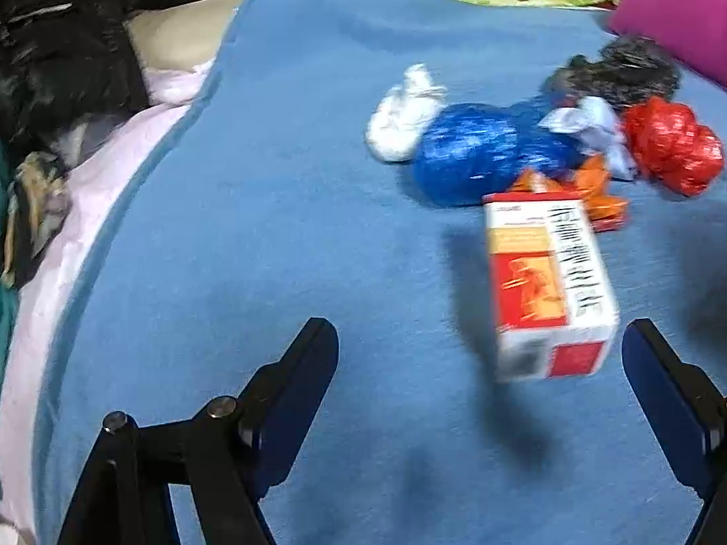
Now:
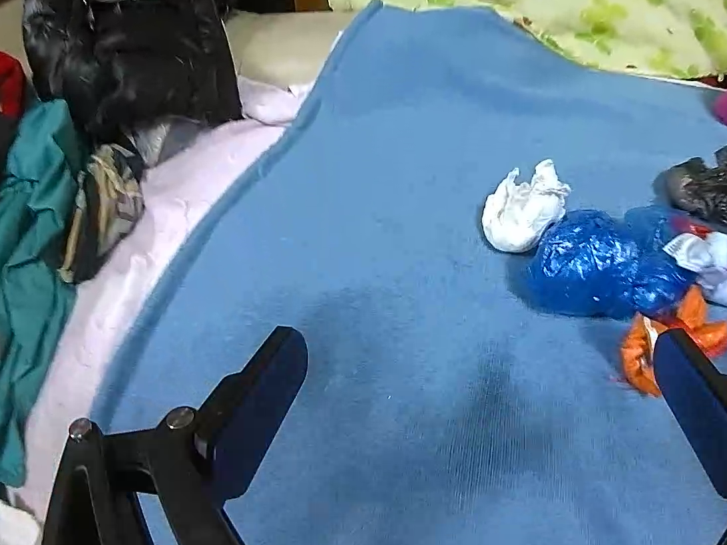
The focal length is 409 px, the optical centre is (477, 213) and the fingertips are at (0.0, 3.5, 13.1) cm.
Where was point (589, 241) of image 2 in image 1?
[463, 123]
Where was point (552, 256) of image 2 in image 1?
[432, 145]
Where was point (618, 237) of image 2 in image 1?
[491, 116]
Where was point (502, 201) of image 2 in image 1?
[387, 118]
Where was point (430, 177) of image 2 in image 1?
[323, 114]
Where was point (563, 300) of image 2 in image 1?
[447, 185]
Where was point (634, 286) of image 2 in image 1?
[514, 160]
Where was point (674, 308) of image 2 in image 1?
[561, 178]
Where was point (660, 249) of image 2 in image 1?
[537, 123]
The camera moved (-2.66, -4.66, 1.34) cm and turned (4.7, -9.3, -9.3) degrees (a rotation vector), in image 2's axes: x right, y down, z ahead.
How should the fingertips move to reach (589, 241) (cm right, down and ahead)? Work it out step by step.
Match in image 1: (463, 123)
Lens distortion: small
With the camera's turn undone = (463, 123) rotated by (-4.7, 9.3, 9.3) degrees = (541, 161)
Parallax in y = 161 - 241 = -80 px
Pixels from centre = 161 - 213 = -52 px
Depth = (focal length × move down - pixels from centre × move ahead) / parallax = (409 × (-4.66) - (-52) × 1.34) / (-80) = (-1905.94 - (-69.68)) / (-80) = -1836.26 / (-80) = 23.0 cm
Right of the camera ≈ 6.5 cm
Down from the camera ≈ 1.6 cm
From the fingertips = (right, down, depth) - fingertips = (6.5, 1.6, 23.0) - (0.0, 3.5, 13.1) = (6.5, -1.9, 9.9) cm
Would closing now pinch that exact spot? no
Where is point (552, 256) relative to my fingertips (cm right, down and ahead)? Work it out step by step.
Match in image 1: (432, 145)
Lens distortion: small
With the camera's turn undone = (432, 145) rotated by (-4.7, 9.3, 9.3) degrees = (507, 178)
Parallax in y = 178 - 256 = -78 px
Pixels from centre = 178 - 213 = -35 px
Depth = (focal length × move down - pixels from centre × move ahead) / parallax = (409 × (-4.66) - (-35) × 1.34) / (-78) = (-1905.94 - (-46.9)) / (-78) = -1859.04 / (-78) = 23.8 cm
Right of the camera = (x - centre x) × depth / focal length = (552 - 477) × 23.8 / 409 = 4.4 cm
Down from the camera = (y - centre y) × depth / focal length = (256 - 213) × 23.8 / 409 = 2.5 cm
From the fingertips = (right, down, depth) - fingertips = (4.4, 2.5, 23.8) - (0.0, 3.5, 13.1) = (4.4, -1.0, 10.7) cm
Would closing now pinch that exact spot? no
